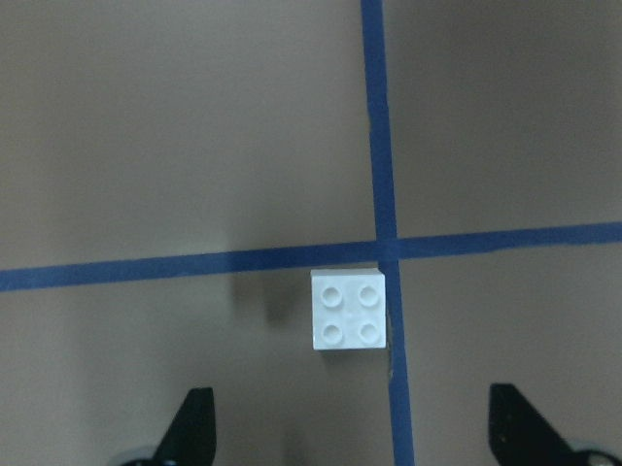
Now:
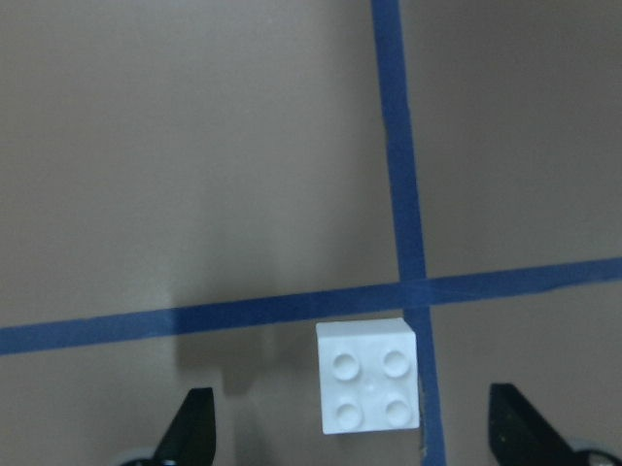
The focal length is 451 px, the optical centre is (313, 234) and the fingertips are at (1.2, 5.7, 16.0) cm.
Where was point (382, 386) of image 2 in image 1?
[358, 313]
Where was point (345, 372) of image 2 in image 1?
[331, 301]
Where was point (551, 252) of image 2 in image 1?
[493, 222]
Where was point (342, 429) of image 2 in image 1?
[327, 346]
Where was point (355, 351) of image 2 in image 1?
[339, 286]
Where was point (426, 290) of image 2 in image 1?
[396, 247]
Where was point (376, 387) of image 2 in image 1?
[354, 314]
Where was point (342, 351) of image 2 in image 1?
[330, 286]
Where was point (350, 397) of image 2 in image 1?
[334, 320]
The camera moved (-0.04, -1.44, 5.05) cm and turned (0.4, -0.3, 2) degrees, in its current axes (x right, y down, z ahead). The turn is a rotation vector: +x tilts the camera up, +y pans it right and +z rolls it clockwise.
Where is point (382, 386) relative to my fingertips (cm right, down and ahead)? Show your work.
Match in image 1: (358, 313)
Lens distortion: small
With the camera's turn undone = (358, 313) rotated by (-0.4, 0.3, -2) degrees = (363, 315)
Parallax in y = 315 - 386 = -71 px
Pixels from centre = 315 - 234 = 81 px
Depth = (focal length * move down - pixels from centre * move ahead) / parallax = (451 * (-1.44) - 81 * 5.05) / (-71) = (-649.44 - 409.05) / (-71) = -1058.49 / (-71) = 14.9 cm
Right of the camera = (x - centre x) * depth / focal length = (382 - 313) * 14.9 / 451 = 2.3 cm
Down from the camera = (y - centre y) * depth / focal length = (386 - 234) * 14.9 / 451 = 5.0 cm
From the fingertips = (right, down, depth) - fingertips = (2.3, 5.0, 14.9) - (1.2, 5.7, 16.0) = (1.1, -0.7, -1.1) cm
Would the fingertips close on that exact spot? yes
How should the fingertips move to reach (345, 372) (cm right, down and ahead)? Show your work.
Match in image 1: (331, 301)
Lens distortion: small
With the camera's turn undone = (331, 301) rotated by (-0.4, 0.3, -2) degrees = (336, 304)
Parallax in y = 304 - 372 = -68 px
Pixels from centre = 304 - 234 = 70 px
Depth = (focal length * move down - pixels from centre * move ahead) / parallax = (451 * (-1.44) - 70 * 5.05) / (-68) = (-649.44 - 353.5) / (-68) = -1002.94 / (-68) = 14.7 cm
Right of the camera = (x - centre x) * depth / focal length = (345 - 313) * 14.7 / 451 = 1.0 cm
Down from the camera = (y - centre y) * depth / focal length = (372 - 234) * 14.7 / 451 = 4.5 cm
From the fingertips = (right, down, depth) - fingertips = (1.0, 4.5, 14.7) - (1.2, 5.7, 16.0) = (-0.2, -1.2, -1.3) cm
Would the fingertips close on that exact spot? maybe
